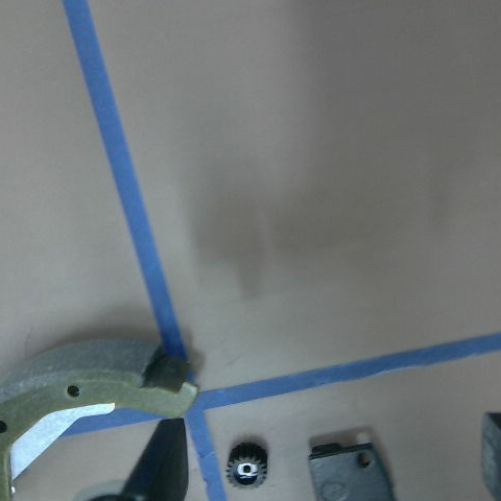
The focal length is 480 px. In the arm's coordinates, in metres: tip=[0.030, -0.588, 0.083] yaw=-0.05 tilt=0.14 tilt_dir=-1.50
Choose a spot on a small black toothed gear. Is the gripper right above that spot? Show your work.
Small black toothed gear: pixel (246, 461)
Spot straight below the gripper: (315, 328)
Error right in the picture: about -0.036 m
Error up in the picture: about -0.070 m
Picture right, in the arm's axes = (cos(yaw), sin(yaw)) = (cos(-0.05), sin(-0.05)) = (0.999, -0.050)
Picture up, in the arm's axes = (-sin(yaw), cos(yaw)) = (0.050, 0.999)
Move = error right * picture right + error up * picture up = -0.036 * (0.999, -0.050) + (-0.070) * (0.050, 0.999) = (-0.039, -0.068) m
Target = tip + move = (0.030, -0.588) + (-0.039, -0.068) = (-0.009, -0.656) m
Distance to move = sqrt((-0.039)^2 + (-0.068)^2) = 0.078 m
Lined up (within 0.02 m)? 0.078 >= 0.02, so no
